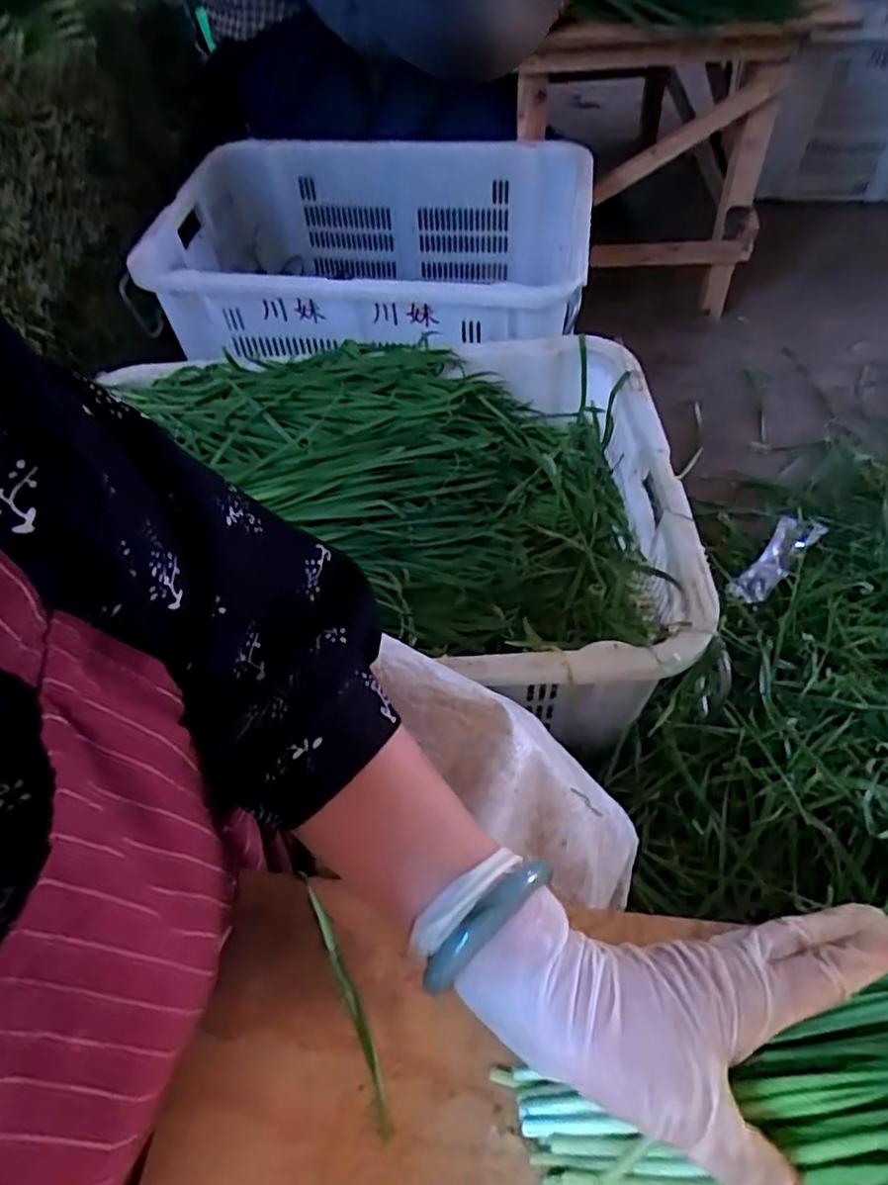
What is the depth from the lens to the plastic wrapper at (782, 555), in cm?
104.2
